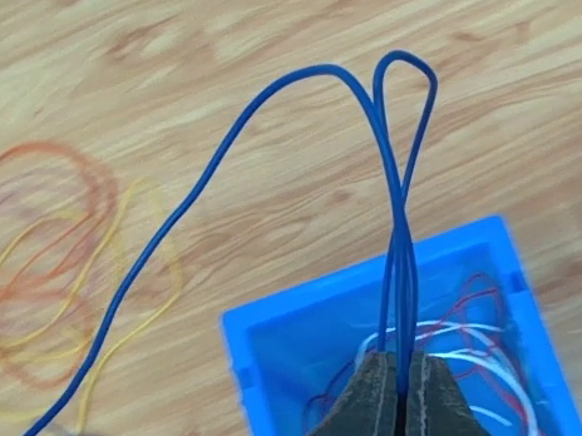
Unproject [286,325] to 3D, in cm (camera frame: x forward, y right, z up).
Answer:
(42.2, -0.1, -5.6)

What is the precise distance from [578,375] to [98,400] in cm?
30.8

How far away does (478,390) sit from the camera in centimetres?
47.2

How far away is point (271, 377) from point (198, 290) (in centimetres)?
14.2

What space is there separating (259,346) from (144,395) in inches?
5.75

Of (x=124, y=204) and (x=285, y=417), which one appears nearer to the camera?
(x=285, y=417)

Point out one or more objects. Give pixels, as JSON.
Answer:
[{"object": "thin blue cable", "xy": [383, 139]}]

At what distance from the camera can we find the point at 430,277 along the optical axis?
42.2cm

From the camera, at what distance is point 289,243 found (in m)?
0.543

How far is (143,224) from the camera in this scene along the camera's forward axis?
22.73 inches

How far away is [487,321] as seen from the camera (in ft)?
1.577

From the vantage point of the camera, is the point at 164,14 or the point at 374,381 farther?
the point at 164,14

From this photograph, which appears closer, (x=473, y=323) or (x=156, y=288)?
(x=473, y=323)

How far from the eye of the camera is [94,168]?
0.604m

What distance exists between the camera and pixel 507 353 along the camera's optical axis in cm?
47.3

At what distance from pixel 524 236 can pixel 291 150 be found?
0.558ft

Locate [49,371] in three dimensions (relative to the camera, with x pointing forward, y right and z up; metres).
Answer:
(0.558, -0.159, -0.103)

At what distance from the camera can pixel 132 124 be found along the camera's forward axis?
60.8 cm
